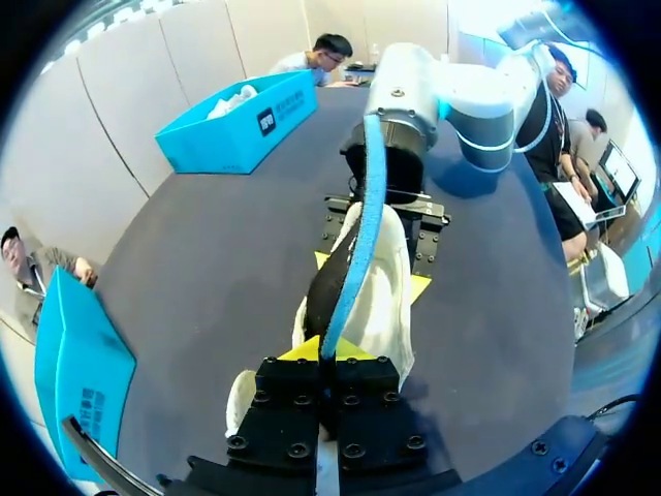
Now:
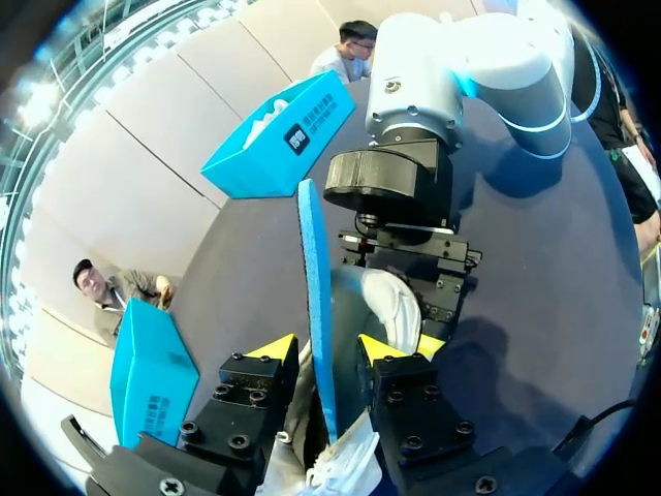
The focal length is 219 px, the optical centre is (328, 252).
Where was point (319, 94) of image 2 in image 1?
[294, 88]
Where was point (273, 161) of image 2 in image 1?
[242, 135]
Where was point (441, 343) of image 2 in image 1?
[427, 281]
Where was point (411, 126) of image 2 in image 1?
[405, 124]
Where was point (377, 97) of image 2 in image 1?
[382, 98]
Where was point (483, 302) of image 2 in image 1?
[441, 267]
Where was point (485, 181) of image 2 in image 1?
[434, 182]
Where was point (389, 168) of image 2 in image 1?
[409, 137]
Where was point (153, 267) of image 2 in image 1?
[75, 246]
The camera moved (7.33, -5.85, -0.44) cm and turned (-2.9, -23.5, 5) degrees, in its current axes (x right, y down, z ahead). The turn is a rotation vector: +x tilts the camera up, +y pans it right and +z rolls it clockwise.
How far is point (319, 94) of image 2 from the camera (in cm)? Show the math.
Same point in image 1: (294, 88)
Lens distortion: too large to triangulate
Estimated depth ≈ 42.2 cm
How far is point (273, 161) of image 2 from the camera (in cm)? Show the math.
Same point in image 1: (242, 135)
Lens distortion: too large to triangulate
Estimated depth ≈ 38.1 cm
